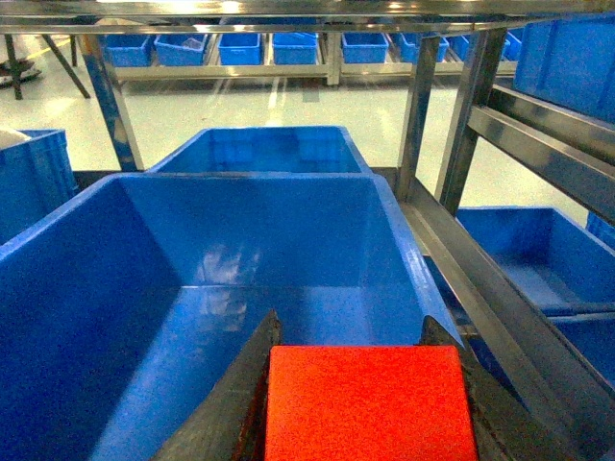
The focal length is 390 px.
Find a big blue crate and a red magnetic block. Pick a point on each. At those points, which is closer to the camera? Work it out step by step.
Big blue crate: pixel (180, 271), depth ≈ 55.3 cm
Red magnetic block: pixel (344, 403), depth ≈ 6.4 cm
Comparison: 6.4 < 55.3
Answer: red magnetic block
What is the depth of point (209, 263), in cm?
54.7
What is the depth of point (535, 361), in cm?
43.5
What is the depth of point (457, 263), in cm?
65.8
